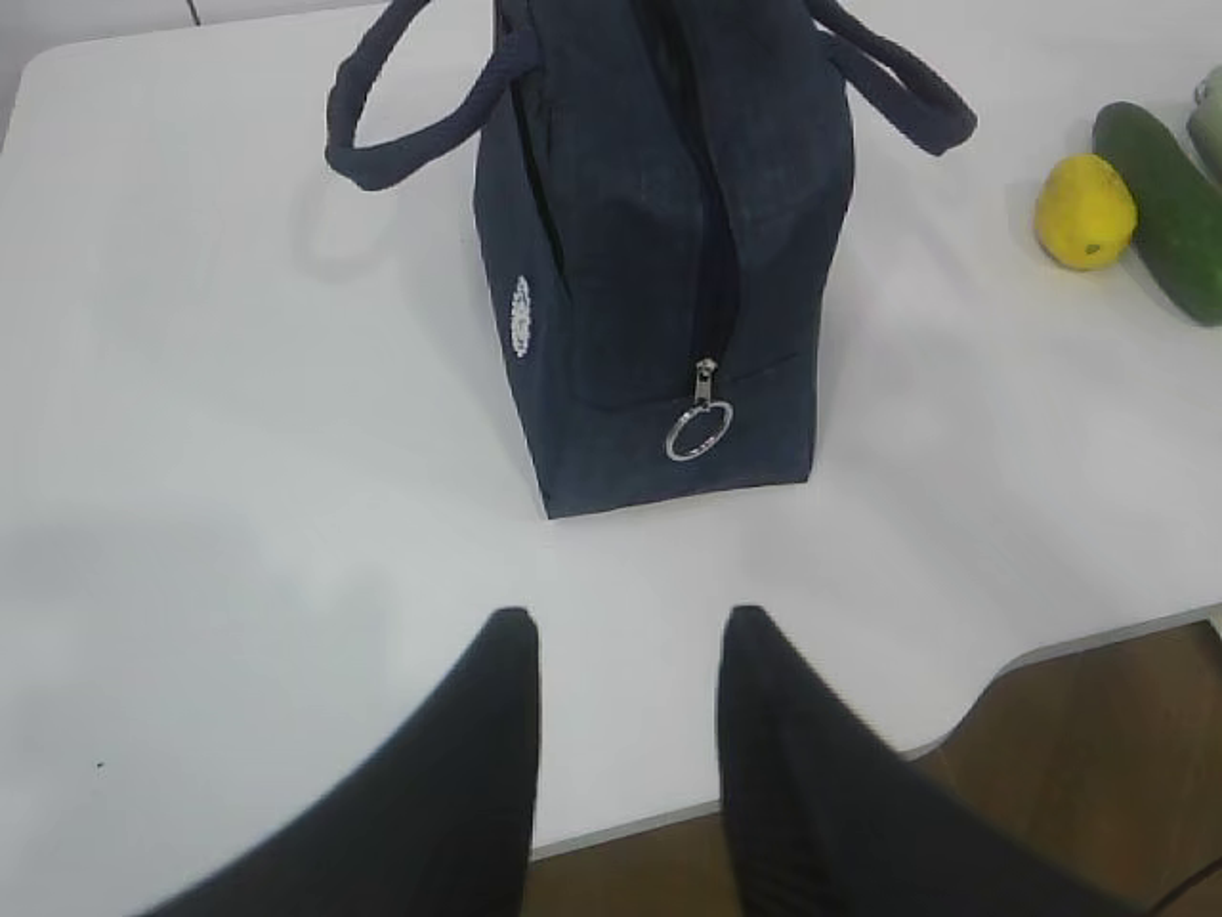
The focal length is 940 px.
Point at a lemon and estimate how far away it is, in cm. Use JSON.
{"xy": [1083, 209], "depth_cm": 48.3}
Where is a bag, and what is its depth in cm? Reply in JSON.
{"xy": [663, 172], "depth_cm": 29.6}
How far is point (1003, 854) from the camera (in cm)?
6.9
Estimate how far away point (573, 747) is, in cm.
36.0
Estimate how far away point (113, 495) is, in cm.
42.6
